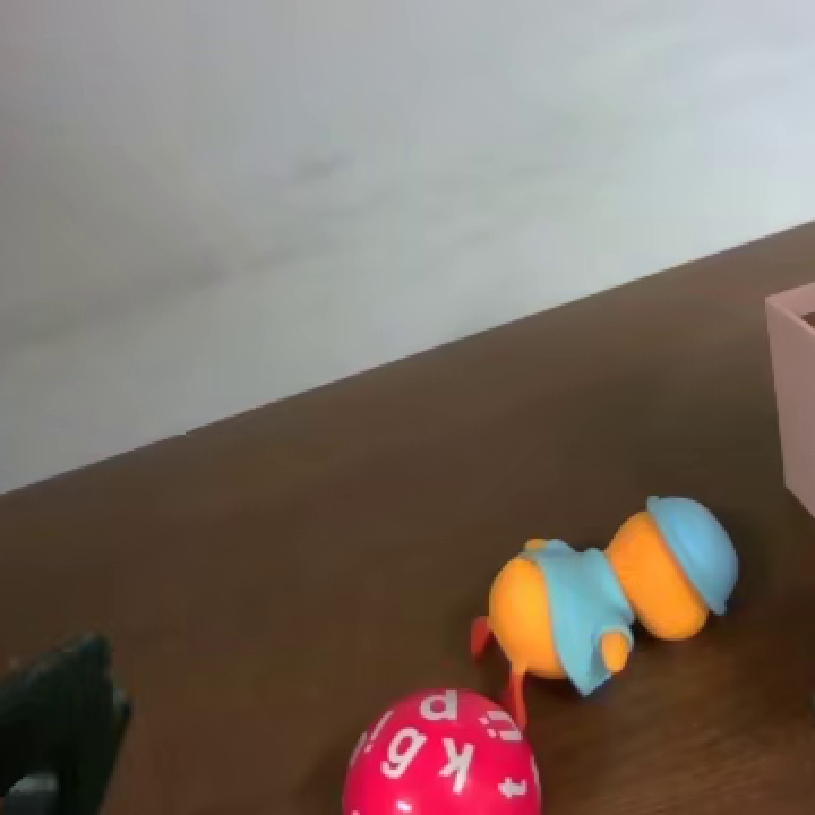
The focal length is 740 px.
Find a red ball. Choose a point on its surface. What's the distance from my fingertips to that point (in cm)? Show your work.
Where the fingertips would meet: at (471, 669), depth ≈ 9.5 cm
Red ball: at (442, 761), depth ≈ 21.2 cm
Forward = object depth − fingertip depth = 21.2 − 9.5 = 11.7 cm
Right of the fingertips ≈ -1.0 cm
Down from the fingertips ≈ 6.8 cm
Total distance = √(forward² + right² + down²) = √(11.7² + (-1.0)² + 6.8²) = 13.6 cm
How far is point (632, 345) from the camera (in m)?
0.524
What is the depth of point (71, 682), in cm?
8.5
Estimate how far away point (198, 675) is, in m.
0.367
